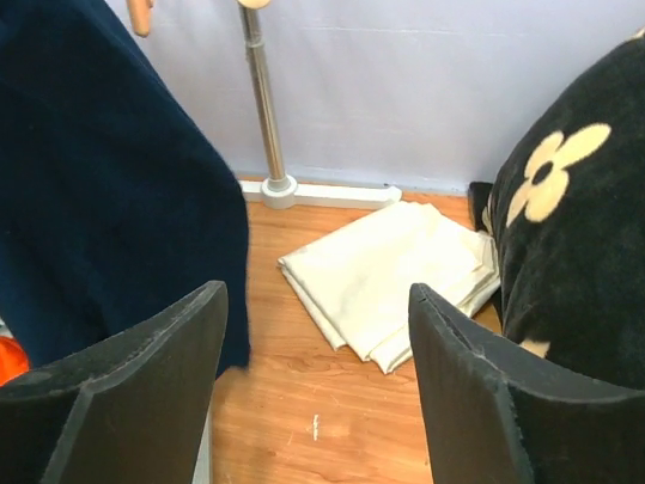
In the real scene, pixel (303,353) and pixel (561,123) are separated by 14 in, point to point.
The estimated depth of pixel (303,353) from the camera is 20 in.
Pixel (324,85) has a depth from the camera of 27 in.
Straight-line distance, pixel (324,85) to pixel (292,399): 18 in.
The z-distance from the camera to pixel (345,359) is 20 in.
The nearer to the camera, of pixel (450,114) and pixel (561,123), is pixel (561,123).
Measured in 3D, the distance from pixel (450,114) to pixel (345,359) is 16 in.
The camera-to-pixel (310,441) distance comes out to 17 in.
